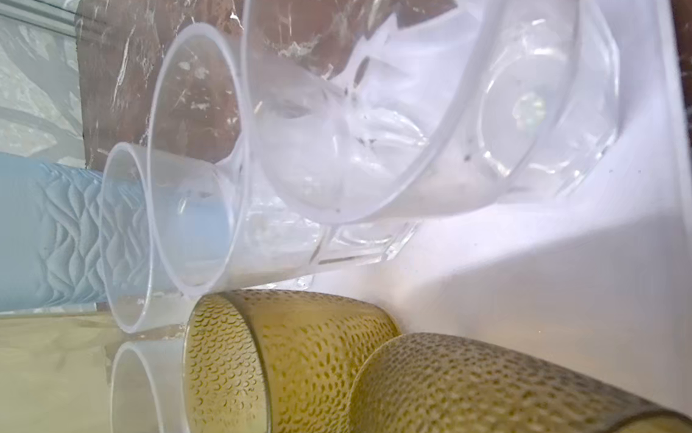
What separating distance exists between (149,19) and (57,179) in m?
0.290

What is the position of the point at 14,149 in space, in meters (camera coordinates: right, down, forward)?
(-0.502, -0.088, 0.770)

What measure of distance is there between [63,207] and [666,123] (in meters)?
0.277

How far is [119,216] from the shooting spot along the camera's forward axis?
0.834 ft

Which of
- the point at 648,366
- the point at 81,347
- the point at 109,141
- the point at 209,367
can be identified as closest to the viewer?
the point at 648,366

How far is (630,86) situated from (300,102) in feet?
0.331

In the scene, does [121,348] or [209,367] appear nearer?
[209,367]

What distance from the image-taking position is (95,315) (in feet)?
0.867

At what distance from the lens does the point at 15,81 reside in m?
0.795

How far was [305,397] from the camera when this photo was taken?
141 mm

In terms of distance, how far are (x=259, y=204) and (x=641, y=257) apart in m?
0.118

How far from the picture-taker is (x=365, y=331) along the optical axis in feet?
0.560

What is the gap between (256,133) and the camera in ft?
0.395

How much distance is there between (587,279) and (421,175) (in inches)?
3.57

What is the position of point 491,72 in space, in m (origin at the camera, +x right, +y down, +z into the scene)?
(0.024, -0.022, 0.067)

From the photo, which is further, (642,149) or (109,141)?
(109,141)

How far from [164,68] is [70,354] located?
0.511 feet

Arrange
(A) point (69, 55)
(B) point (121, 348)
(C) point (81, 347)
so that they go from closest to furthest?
(B) point (121, 348) → (C) point (81, 347) → (A) point (69, 55)

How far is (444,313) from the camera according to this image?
6.87 inches

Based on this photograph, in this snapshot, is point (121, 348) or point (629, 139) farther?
point (121, 348)

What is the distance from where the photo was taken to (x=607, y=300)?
12.1cm

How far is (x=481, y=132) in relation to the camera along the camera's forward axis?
0.248ft

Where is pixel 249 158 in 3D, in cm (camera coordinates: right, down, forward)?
(-2.5, -1.4, 12.2)
